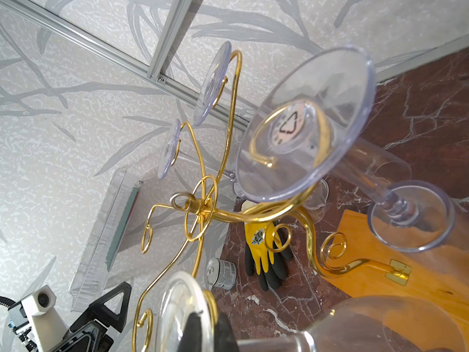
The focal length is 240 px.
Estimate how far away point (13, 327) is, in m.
0.334
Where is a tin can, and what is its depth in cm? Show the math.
Location: (221, 269)
Opposite edges: (206, 270), (236, 277)
Apparent span = sqrt((236 - 206)^2 + (277 - 270)^2) = 31 px
Physical span: about 9.0 cm
Distance from the camera = focal length * physical span / apparent span = 240 * 9.0 / 31 = 69.7 cm
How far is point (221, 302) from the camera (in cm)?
70.3
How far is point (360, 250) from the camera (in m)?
0.371
